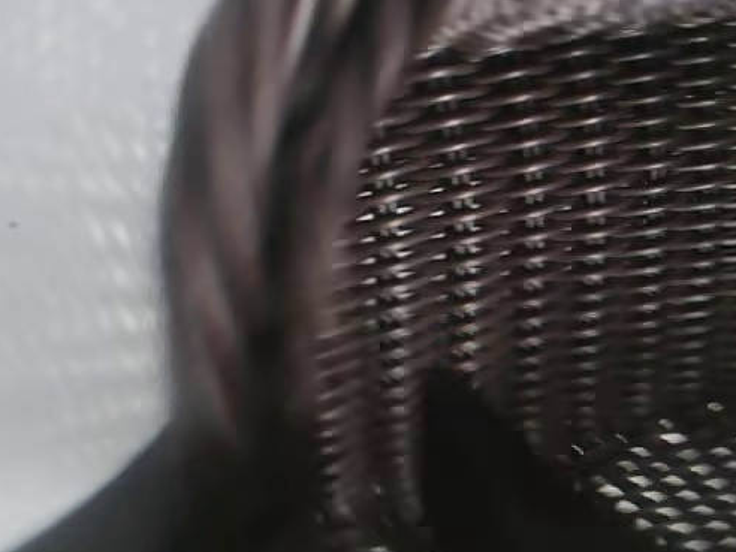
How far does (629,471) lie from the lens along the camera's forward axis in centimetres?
24.0

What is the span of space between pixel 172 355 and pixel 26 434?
0.129ft

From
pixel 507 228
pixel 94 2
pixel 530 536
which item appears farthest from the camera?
pixel 507 228

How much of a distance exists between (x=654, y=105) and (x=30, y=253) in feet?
0.55

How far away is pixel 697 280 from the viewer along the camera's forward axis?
23.7 centimetres

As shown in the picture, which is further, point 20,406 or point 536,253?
point 536,253

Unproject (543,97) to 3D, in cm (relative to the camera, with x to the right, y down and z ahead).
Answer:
(4.7, -4.8, 20.8)

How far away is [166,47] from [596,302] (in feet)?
0.46

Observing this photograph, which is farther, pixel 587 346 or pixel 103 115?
pixel 587 346

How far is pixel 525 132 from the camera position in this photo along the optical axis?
0.21m

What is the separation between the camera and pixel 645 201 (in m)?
0.23

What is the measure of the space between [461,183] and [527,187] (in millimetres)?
19

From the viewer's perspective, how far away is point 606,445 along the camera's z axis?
0.24m

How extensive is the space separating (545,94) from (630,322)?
0.244 ft

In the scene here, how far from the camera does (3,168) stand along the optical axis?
0.17 meters

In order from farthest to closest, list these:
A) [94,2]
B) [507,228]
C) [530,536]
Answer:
[507,228] → [94,2] → [530,536]

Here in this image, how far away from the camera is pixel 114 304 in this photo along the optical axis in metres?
0.19

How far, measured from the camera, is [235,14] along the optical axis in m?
0.18

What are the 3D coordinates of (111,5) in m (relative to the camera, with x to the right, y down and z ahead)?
(-0.057, -0.061, 0.169)

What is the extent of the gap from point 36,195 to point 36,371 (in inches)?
1.72

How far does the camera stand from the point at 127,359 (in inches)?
7.69

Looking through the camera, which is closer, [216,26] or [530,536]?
[530,536]

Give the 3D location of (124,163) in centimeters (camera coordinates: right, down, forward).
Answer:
(-5.8, -2.7, 18.1)
